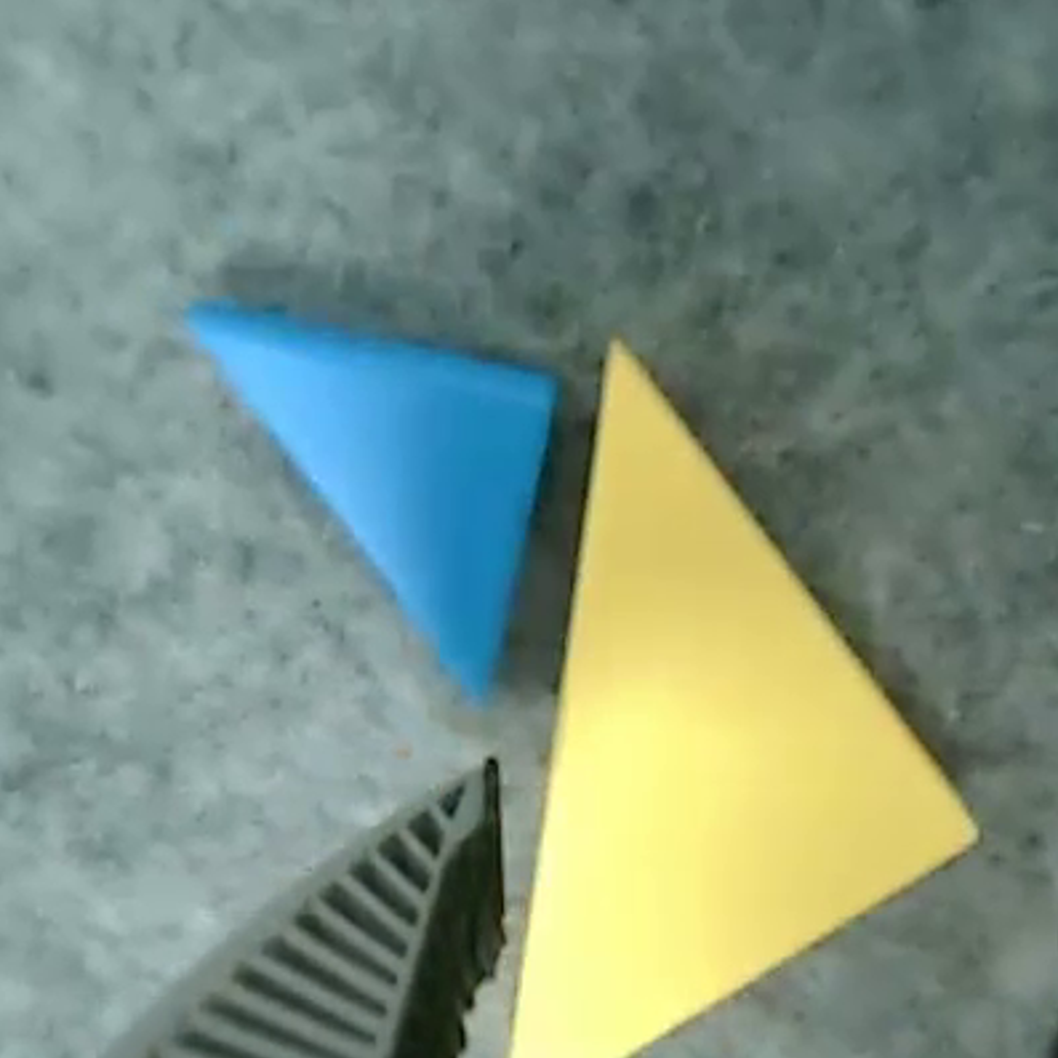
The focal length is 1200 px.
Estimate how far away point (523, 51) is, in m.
0.106
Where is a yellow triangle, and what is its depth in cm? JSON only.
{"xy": [707, 776], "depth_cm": 13.0}
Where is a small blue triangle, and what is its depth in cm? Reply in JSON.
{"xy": [401, 454], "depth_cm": 11.7}
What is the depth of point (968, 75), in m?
0.108
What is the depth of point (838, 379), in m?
0.118
